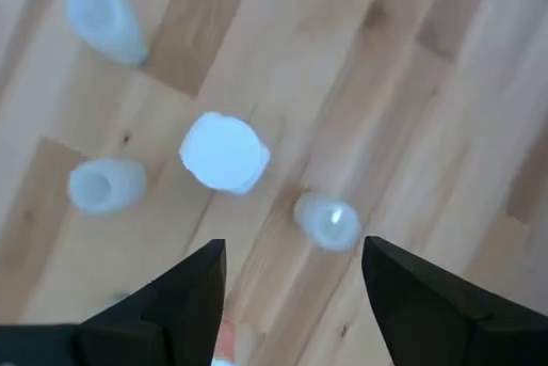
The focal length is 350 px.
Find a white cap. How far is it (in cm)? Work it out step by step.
Position in the image: (223, 150)
Edge pixels: (207, 186), (242, 121)
Apparent span = sqrt((242 - 207)^2 + (186 - 121)^2) = 74 px
True span ≈ 3.9 cm
Depth = focal length * true span / apparent span = 350 * 3.9 / 74 = 18.4 cm
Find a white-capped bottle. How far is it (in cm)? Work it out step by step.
Position in the image: (102, 19)
Edge pixels: (77, 33), (142, 33)
Apparent span = 142 - 77 = 65 px
True span ≈ 3.9 cm
Depth = focal length * true span / apparent span = 350 * 3.9 / 65 = 21.0 cm
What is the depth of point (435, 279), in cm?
7.5
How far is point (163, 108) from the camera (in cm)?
26.0
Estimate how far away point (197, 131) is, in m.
0.183
